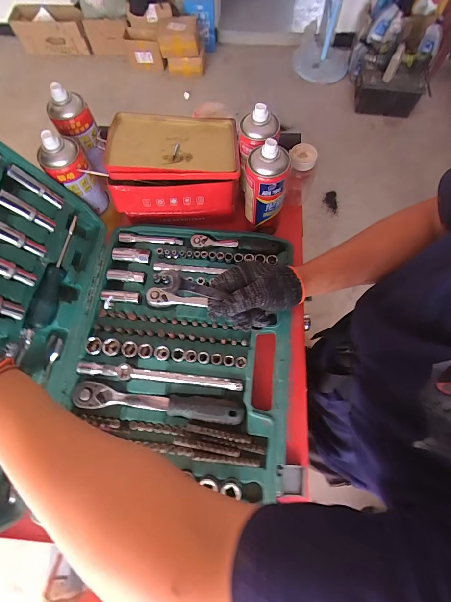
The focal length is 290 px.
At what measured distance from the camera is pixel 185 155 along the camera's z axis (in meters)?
0.474

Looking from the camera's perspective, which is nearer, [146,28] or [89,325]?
[89,325]

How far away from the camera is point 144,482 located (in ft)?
0.722

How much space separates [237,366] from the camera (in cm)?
44.0

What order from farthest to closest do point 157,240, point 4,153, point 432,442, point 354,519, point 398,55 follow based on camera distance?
1. point 398,55
2. point 157,240
3. point 4,153
4. point 432,442
5. point 354,519

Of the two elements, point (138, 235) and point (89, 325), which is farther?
point (138, 235)

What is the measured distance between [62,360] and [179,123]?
0.444 m

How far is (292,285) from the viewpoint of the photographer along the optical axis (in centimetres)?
39.3

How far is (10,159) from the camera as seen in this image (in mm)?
394

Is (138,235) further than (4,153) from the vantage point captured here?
Yes

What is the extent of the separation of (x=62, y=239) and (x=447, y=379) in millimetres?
512

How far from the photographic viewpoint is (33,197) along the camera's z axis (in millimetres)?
421

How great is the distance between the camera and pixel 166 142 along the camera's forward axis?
492 mm

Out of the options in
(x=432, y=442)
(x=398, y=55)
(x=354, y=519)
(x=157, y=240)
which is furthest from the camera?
(x=398, y=55)

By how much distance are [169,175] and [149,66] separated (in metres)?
2.438

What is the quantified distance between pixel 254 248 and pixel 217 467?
343mm

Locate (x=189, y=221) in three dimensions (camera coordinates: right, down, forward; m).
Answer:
(-0.070, -0.154, 0.560)

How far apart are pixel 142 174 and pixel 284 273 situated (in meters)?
0.264

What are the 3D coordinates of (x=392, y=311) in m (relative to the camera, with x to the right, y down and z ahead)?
(0.198, 0.012, 0.343)

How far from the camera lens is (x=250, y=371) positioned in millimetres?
427

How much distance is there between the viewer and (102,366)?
1.455 ft

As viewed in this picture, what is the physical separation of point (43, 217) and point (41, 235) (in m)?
0.027

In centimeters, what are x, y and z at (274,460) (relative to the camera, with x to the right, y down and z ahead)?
(6.5, 21.2, 38.5)
